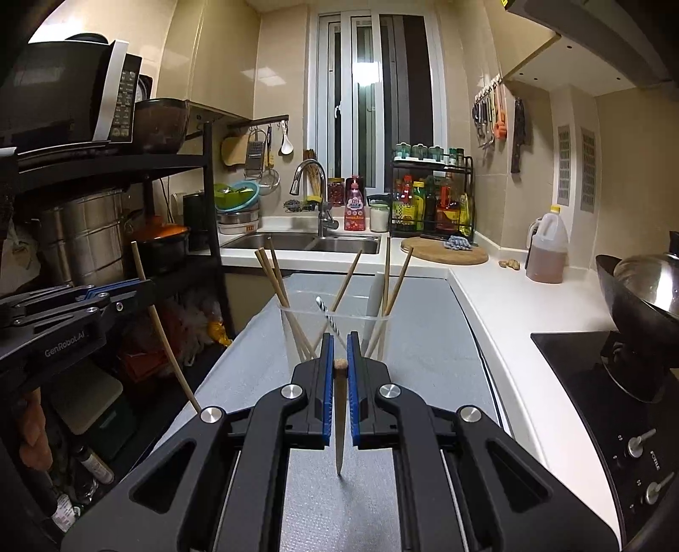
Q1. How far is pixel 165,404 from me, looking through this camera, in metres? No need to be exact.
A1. Roughly 0.63 metres.

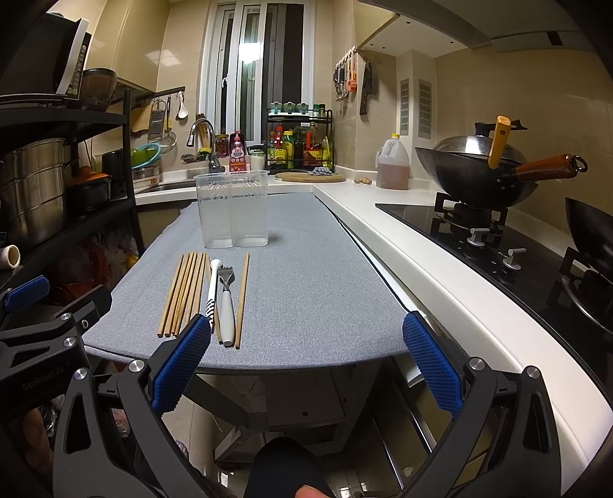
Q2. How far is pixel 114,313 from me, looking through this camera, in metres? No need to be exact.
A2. Roughly 0.25 metres.

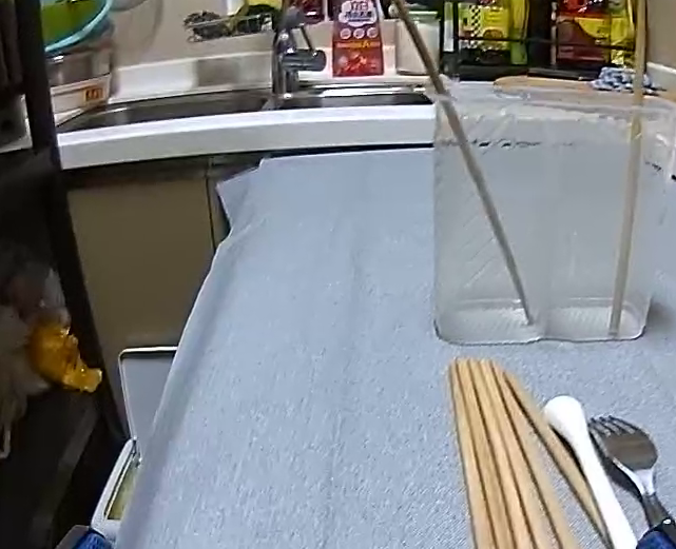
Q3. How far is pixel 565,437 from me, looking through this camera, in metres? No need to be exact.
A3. Roughly 0.30 metres.

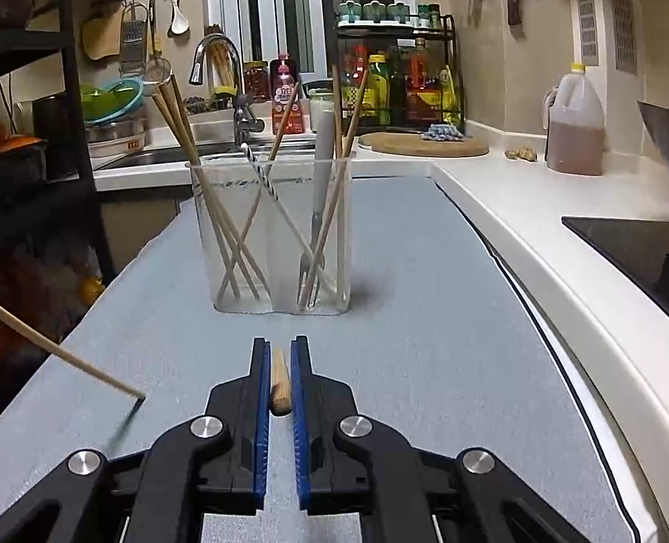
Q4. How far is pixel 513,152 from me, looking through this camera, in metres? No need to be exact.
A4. Roughly 0.87 metres.

